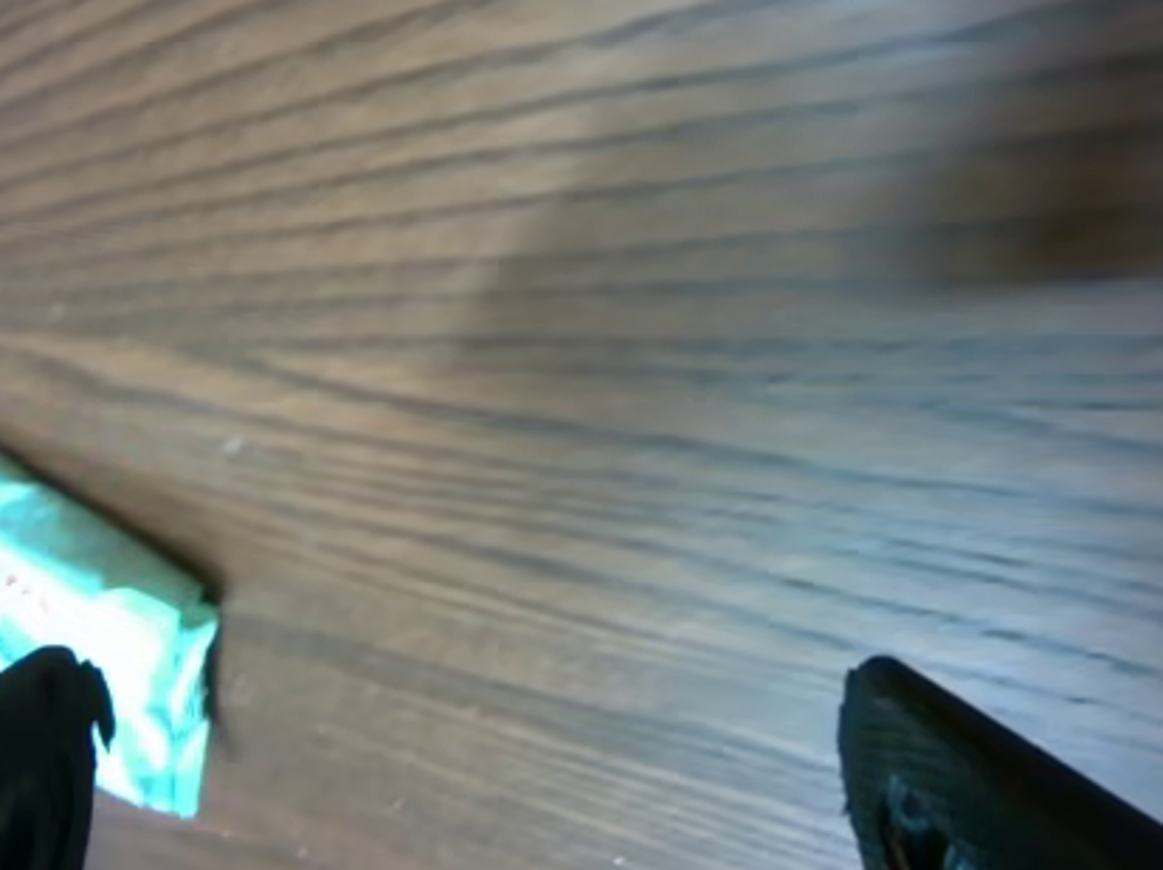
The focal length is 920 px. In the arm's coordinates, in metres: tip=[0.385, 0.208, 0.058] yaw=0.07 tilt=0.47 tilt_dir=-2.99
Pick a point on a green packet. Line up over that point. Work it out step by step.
Green packet: at (21, 578)
Spot straight below the gripper: (676, 420)
Gap right in the picture ≈ -0.158 m
Gap up in the picture ≈ -0.078 m
Picture right, in the arm's axes = (cos(yaw), sin(yaw)) = (cos(0.07), sin(0.07)) = (0.998, 0.070)
Picture up, in the arm's axes = (-sin(yaw), cos(yaw)) = (-0.070, 0.998)
Move = gap right * picture right + gap up * picture up = -0.158 * (0.998, 0.070) + (-0.078) * (-0.070, 0.998) = (-0.152, -0.089) m
Target = tip + move = (0.385, 0.208) + (-0.152, -0.089) = (0.233, 0.119) m
Length of the move = sqrt((-0.152)^2 + (-0.089)^2) = 0.176 m
Lined up before the move (within 0.02 m)? 0.176 >= 0.02, so no
